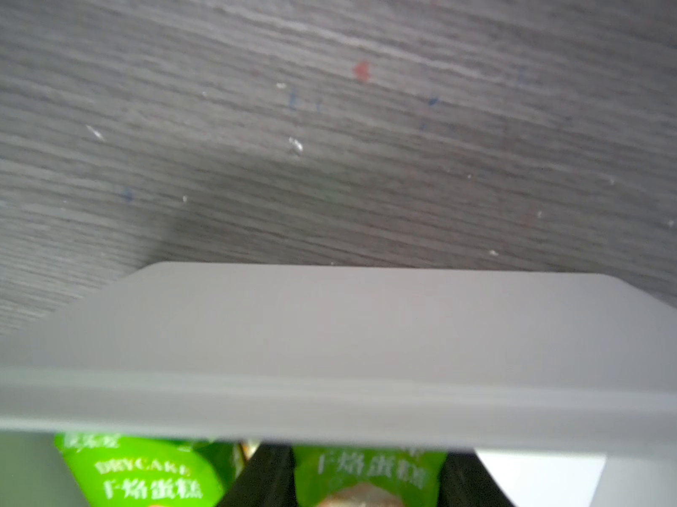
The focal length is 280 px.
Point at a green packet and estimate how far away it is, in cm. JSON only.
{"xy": [341, 476], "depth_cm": 6.6}
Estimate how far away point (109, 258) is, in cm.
9.8
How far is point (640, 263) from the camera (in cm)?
9.0
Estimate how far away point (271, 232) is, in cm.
9.2
